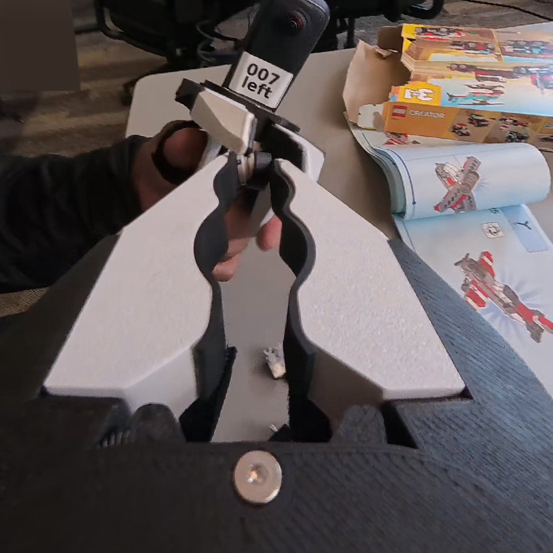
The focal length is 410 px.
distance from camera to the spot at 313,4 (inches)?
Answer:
The camera is 9.3 inches from the spot at 313,4.
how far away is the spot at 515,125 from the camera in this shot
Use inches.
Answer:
That's 16.7 inches.
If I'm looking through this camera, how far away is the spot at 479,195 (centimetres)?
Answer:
That's 36.1 centimetres.
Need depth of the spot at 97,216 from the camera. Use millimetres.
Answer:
Roughly 318 millimetres from the viewpoint.
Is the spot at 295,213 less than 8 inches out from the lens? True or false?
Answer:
True.
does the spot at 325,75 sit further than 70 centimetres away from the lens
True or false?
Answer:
False.
